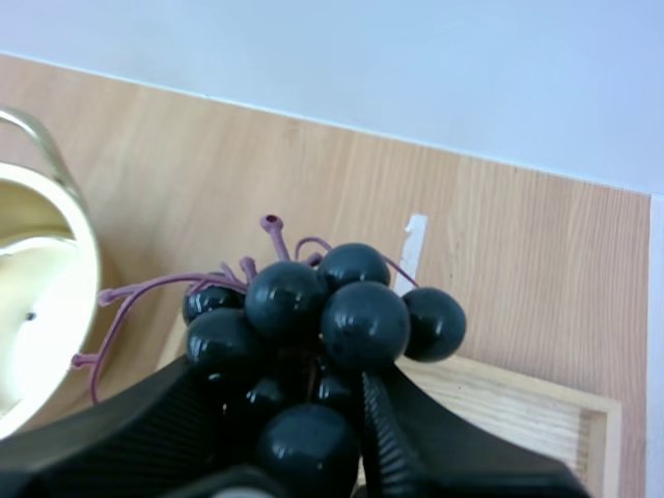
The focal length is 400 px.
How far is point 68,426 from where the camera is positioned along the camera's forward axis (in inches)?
2.60

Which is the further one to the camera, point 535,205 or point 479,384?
point 535,205

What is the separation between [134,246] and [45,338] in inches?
3.25

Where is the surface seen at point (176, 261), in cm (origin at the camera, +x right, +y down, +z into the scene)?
(-11.2, 0.6, 28.4)

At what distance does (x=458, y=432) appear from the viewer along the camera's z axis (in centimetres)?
6.6

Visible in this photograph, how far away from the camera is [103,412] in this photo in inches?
2.87

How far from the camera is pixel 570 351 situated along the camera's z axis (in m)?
0.255

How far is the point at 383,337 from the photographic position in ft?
0.293

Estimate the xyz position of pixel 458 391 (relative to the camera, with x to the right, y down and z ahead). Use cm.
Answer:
(7.4, 8.4, 24.1)

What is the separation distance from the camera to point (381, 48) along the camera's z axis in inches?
9.16

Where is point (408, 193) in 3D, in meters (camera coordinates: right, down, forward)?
(0.054, -0.044, 0.295)

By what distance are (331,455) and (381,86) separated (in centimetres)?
23.7

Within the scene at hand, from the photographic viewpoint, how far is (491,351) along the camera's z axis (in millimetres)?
257

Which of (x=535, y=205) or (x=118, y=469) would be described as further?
(x=535, y=205)

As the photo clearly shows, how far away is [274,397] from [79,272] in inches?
6.27

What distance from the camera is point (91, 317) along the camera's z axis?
0.199 meters

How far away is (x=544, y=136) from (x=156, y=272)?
27.9 cm

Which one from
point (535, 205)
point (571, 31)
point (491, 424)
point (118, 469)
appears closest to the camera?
point (118, 469)

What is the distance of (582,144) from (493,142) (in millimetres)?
55

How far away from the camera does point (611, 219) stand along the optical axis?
282mm

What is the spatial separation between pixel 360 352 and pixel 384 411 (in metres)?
0.016

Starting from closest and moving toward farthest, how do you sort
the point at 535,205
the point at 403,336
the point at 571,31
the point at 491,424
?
the point at 403,336 < the point at 571,31 < the point at 491,424 < the point at 535,205

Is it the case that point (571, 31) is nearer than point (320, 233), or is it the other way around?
point (571, 31)
